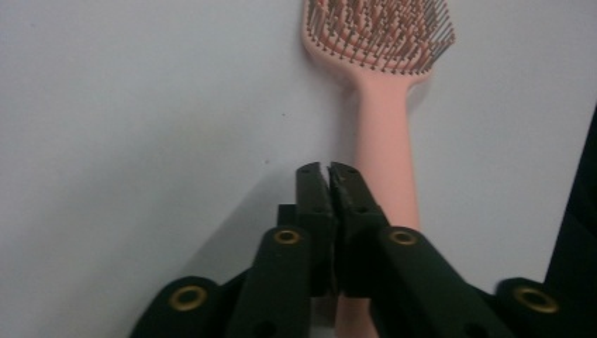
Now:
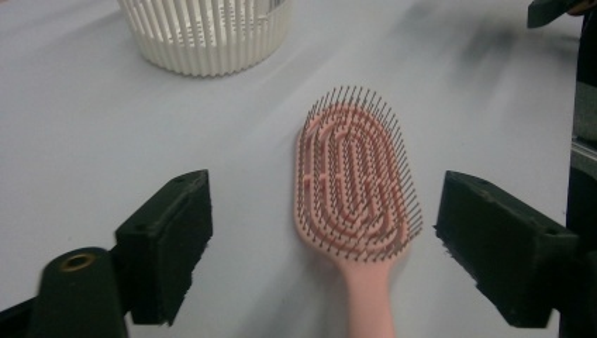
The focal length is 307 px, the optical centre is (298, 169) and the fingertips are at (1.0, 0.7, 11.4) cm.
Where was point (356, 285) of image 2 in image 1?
[371, 91]
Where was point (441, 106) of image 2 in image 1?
out of view
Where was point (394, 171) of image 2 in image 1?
[422, 1]
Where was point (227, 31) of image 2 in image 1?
out of view
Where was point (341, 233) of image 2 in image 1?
[356, 46]
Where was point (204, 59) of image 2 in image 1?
out of view
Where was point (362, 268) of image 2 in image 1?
[379, 77]
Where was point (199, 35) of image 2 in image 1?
out of view
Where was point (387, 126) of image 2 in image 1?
out of view
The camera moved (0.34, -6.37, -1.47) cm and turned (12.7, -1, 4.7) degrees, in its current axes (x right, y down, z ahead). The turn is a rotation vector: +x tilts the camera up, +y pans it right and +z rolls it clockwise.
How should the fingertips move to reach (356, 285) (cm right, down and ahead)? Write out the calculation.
Same point in image 1: (371, 91)
Lens distortion: small
Without the rotation = (371, 91) rotated by (-12.7, 1, -4.7) degrees = (371, 155)
Shift in y = 155 - 285 = -130 px
Pixels from centre = 155 - 169 = -14 px
Depth = (focal length · move down - pixels from centre · move ahead) / shift = (307 · (-6.37) - (-14) · (-1.47)) / (-130) = (-1955.59 - 20.58) / (-130) = -1976.17 / (-130) = 15.2 cm
Right of the camera = (x - centre x) · depth / focal length = (356 - 298) · 15.2 / 307 = 2.9 cm
Down from the camera = (y - centre y) · depth / focal length = (285 - 169) · 15.2 / 307 = 5.7 cm
From the fingertips = (right, down, depth) - fingertips = (2.9, 5.7, 15.2) - (1.0, 0.7, 11.4) = (1.9, 5.0, 3.8) cm
If I closed now, would that point be between the fingertips? no
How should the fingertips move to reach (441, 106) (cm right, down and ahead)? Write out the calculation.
Same point in image 1: out of view, so can't triangulate
Estimated depth ≈ 26.9 cm
Right of the camera = (x - centre x) · depth / focal length = (441 - 298) · 26.9 / 307 = 12.5 cm
Down from the camera = (y - centre y) · depth / focal length = (106 - 169) · 26.9 / 307 = -5.5 cm
From the fingertips = (right, down, depth) - fingertips = (12.5, -5.5, 26.9) - (1.0, 0.7, 11.4) = (11.5, -6.2, 15.5) cm
If I closed now, would that point be between the fingertips? no
